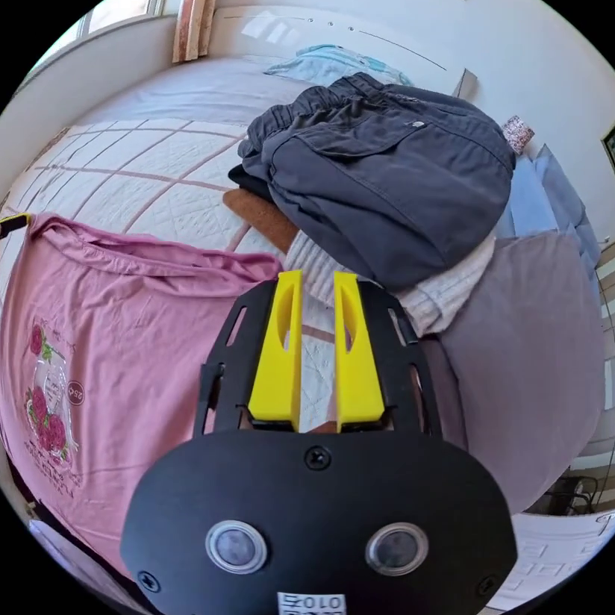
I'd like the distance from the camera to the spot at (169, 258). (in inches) 9.8 inches.
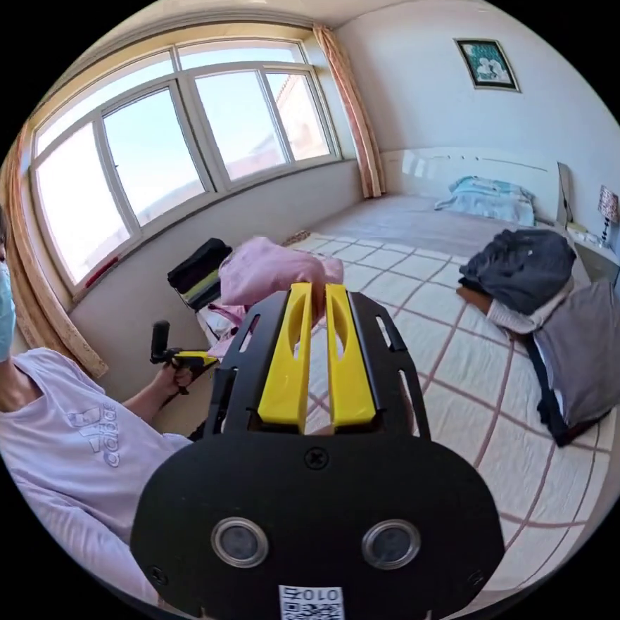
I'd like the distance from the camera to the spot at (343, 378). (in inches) 2.8 inches.
